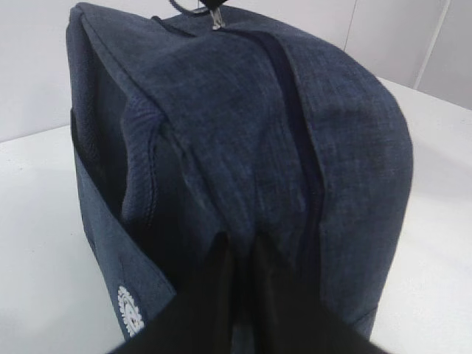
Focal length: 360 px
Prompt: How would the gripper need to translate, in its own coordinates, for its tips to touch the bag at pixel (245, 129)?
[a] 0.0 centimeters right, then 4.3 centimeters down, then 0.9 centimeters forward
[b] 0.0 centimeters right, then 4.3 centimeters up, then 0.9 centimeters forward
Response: [b] 0.0 centimeters right, then 4.3 centimeters up, then 0.9 centimeters forward

